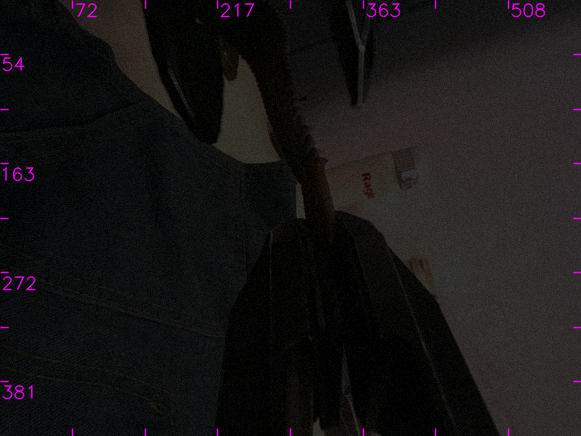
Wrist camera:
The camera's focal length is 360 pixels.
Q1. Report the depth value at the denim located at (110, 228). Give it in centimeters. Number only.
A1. 20.0

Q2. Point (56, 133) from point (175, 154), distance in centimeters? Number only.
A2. 11.3

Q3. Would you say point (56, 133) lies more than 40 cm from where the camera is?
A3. no

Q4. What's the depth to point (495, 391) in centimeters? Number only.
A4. 57.7

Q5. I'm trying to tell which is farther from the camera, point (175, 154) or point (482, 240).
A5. point (482, 240)

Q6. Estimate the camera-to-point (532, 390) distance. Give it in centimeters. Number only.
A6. 56.4

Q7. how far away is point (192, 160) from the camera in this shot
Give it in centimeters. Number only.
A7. 32.0

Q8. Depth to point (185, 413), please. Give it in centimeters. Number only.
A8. 23.4

